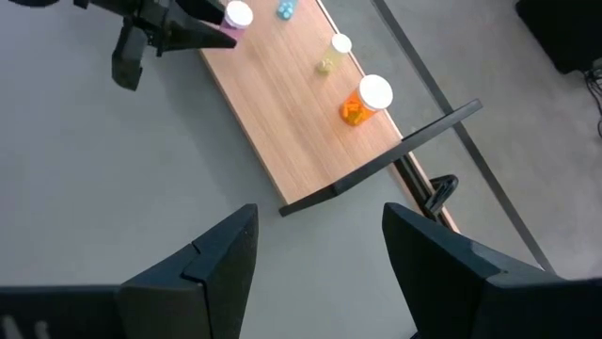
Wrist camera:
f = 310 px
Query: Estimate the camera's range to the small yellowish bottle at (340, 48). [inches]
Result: 14.7 inches
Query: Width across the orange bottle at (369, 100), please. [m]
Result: 0.037 meters
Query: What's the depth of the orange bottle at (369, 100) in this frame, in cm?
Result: 36.1 centimeters
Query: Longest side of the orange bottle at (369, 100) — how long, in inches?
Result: 2.9 inches
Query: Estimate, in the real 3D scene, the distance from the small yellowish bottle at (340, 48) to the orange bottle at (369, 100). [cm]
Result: 7.5 centimeters
